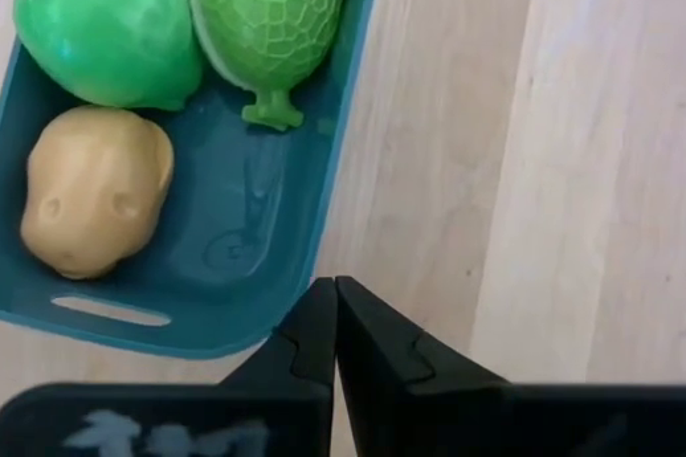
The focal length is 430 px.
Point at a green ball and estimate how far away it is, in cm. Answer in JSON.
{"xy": [105, 28], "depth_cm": 11.4}
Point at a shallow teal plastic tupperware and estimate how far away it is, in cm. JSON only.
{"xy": [219, 276], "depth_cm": 15.8}
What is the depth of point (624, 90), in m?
0.166
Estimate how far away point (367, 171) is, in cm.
16.1
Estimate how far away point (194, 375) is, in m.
0.154
